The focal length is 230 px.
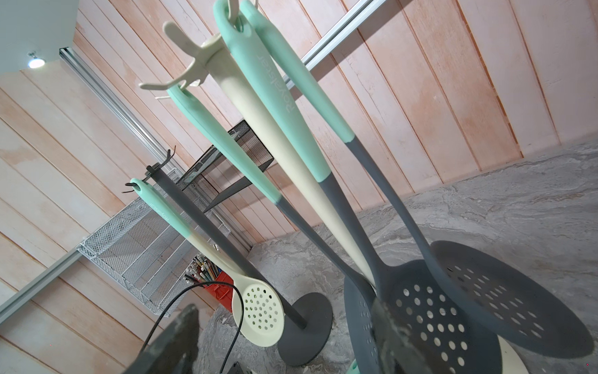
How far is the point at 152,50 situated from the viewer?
0.66 m

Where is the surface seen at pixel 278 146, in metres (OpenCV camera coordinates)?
(-0.016, -0.028, 0.170)

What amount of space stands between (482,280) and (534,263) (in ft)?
0.57

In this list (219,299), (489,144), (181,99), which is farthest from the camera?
(219,299)

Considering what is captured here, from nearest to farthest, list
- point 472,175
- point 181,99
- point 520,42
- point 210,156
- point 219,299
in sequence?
point 181,99, point 520,42, point 472,175, point 210,156, point 219,299

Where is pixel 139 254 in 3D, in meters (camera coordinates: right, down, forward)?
(-0.507, 0.200, 0.703)

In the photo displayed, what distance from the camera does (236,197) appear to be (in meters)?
0.94

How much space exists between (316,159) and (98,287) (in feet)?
2.70

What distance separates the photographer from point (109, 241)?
640 millimetres

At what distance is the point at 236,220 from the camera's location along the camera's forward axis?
101.1 cm

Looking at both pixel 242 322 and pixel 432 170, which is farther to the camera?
pixel 432 170

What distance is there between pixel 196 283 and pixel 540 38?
2.846 ft

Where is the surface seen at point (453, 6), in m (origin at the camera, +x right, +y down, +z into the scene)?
(0.254, -0.276, 0.388)

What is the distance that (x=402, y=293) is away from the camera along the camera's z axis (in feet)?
0.72

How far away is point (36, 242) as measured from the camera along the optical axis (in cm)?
58.6

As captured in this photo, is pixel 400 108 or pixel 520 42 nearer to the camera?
pixel 520 42

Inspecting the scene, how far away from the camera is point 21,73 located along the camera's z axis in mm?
664

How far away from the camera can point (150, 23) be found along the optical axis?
2.013ft

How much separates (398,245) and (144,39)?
854 mm

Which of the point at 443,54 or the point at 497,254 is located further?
the point at 443,54

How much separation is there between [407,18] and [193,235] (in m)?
0.51

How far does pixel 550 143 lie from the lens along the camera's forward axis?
1.429 feet

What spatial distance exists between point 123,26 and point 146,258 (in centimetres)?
65.7
